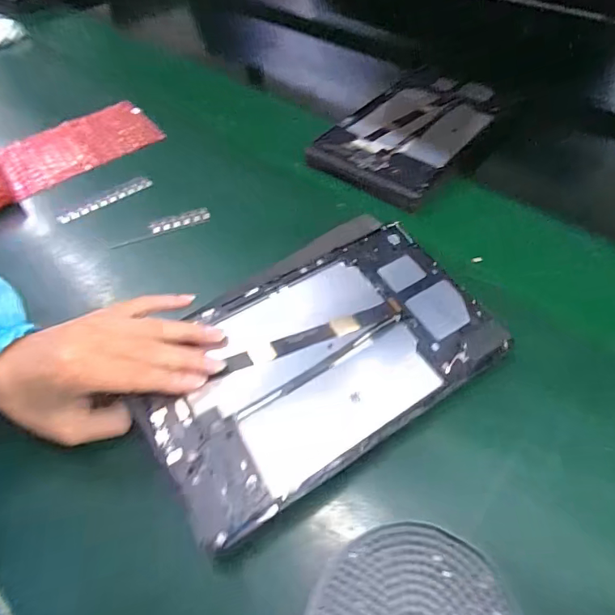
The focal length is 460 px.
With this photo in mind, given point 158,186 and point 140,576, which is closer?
point 140,576

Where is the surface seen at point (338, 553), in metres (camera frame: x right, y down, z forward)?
(0.020, 0.144, 0.282)

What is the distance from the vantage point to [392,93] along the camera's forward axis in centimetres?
56.2

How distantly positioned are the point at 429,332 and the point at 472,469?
0.10 m

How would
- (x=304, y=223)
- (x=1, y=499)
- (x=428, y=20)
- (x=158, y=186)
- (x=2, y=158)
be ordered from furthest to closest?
(x=428, y=20) > (x=2, y=158) > (x=158, y=186) > (x=304, y=223) > (x=1, y=499)

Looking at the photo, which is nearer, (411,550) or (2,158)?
(411,550)

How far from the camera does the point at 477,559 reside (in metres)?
0.27

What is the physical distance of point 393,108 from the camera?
0.54 m

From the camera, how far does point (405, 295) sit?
1.160 ft

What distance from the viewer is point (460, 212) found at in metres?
0.43

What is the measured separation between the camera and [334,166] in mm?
490

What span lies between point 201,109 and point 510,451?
60.4 cm

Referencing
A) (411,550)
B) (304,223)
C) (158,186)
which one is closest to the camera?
(411,550)

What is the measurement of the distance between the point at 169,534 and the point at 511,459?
0.749ft

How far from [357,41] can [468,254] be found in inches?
19.58

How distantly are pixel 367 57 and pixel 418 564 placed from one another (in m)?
0.70

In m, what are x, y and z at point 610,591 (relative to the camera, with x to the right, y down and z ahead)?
(0.172, 0.160, 0.255)

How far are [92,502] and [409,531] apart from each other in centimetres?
21.5

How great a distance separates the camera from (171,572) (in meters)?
0.30

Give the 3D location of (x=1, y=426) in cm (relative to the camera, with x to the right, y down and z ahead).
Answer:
(-22.0, 8.5, 36.7)

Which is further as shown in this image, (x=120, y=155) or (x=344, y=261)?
(x=120, y=155)

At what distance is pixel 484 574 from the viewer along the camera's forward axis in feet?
0.86

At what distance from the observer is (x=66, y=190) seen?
544mm
